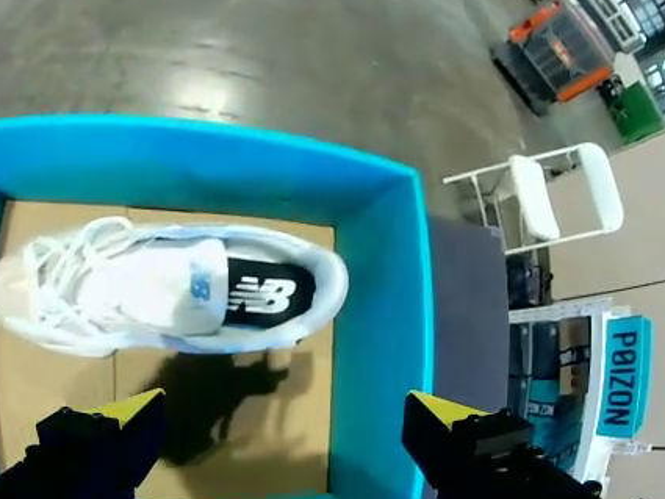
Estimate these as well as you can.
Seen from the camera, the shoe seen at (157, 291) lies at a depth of 18 cm.
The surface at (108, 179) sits 21 cm from the camera.
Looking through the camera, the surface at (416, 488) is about 18 cm away.
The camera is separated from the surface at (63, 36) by 94 cm.
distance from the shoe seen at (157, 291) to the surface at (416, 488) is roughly 22 cm
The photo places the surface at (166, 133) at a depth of 17 cm.
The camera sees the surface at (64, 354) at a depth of 21 cm.
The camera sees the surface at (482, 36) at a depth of 272 cm.
